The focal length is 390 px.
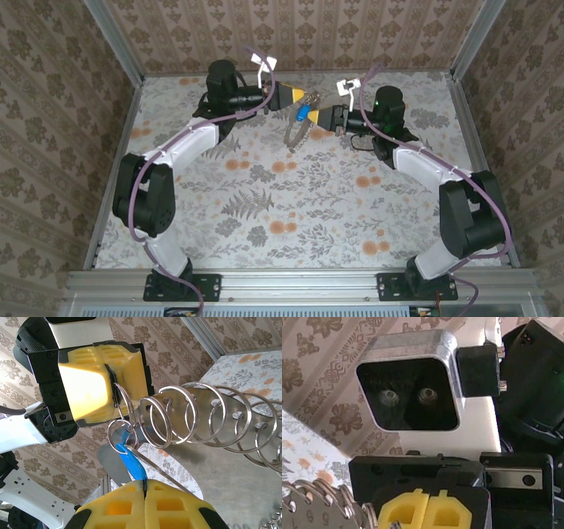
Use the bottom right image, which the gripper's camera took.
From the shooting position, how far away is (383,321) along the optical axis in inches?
26.16

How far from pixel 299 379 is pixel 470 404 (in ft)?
1.967

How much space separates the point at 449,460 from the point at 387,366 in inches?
2.40

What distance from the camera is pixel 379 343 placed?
17.4 centimetres

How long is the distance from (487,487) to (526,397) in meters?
0.075

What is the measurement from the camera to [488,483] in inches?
7.59

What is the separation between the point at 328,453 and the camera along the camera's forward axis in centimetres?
65.7

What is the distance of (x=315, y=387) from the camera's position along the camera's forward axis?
72.1cm

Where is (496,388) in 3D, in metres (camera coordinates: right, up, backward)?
(0.032, 0.015, -0.170)

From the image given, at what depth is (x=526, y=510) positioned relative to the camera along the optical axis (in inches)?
7.37

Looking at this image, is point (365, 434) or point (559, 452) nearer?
point (559, 452)

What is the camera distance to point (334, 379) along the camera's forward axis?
71.3 centimetres

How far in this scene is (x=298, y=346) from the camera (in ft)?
2.262

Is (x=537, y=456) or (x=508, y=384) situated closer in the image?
(x=537, y=456)

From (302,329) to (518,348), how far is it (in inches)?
20.72

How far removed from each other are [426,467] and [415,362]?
0.055 metres

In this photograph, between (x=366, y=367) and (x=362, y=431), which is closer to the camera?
(x=366, y=367)

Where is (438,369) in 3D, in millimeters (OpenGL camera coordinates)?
(6, 22, -159)

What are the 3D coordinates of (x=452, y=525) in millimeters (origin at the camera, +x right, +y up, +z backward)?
(12, -41, -158)

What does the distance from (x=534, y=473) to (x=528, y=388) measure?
72 mm

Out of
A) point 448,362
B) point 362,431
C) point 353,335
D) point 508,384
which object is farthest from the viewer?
point 362,431

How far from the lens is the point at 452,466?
0.185m

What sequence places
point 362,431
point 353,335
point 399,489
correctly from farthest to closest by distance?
point 362,431 > point 353,335 > point 399,489
